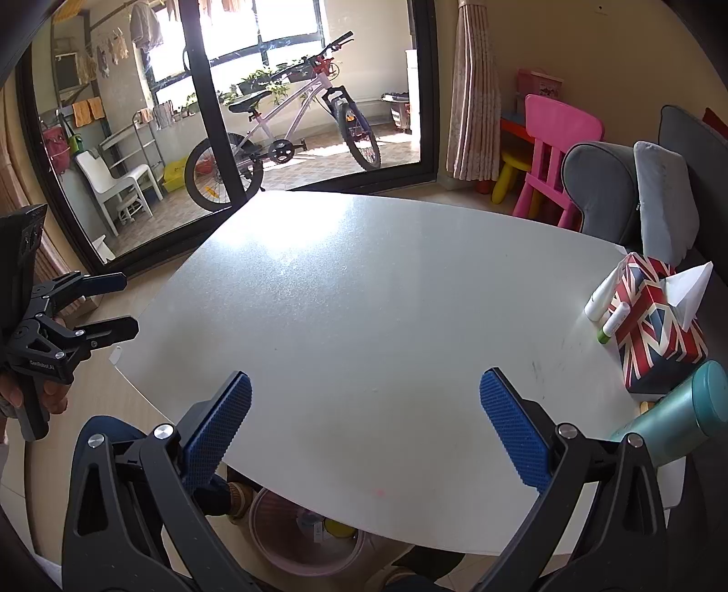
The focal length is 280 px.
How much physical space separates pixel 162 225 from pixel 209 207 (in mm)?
623

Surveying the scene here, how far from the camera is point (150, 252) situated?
49.31 inches

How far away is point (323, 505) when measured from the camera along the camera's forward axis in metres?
0.20

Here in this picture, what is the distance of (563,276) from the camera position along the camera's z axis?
35.9 centimetres

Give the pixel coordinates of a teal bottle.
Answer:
(673, 419)

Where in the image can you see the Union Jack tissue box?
(655,328)

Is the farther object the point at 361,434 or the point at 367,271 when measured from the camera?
the point at 367,271

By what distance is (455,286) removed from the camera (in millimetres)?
369

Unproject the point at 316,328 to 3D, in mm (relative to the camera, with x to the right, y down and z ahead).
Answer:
(-59, 41, 347)

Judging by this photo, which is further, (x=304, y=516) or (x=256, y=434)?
(x=304, y=516)

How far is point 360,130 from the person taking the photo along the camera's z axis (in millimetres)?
1493

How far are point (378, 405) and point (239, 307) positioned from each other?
24.9 centimetres

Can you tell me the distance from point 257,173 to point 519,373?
1.63 metres

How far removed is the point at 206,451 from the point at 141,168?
2849 mm

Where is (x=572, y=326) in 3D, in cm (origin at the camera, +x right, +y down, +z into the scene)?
(27.9, 4.1, 29.9)

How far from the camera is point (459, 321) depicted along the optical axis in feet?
1.08

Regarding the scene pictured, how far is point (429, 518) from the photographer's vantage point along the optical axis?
185 millimetres

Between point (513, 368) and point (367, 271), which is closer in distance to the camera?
point (513, 368)

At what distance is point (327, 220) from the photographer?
0.52 meters
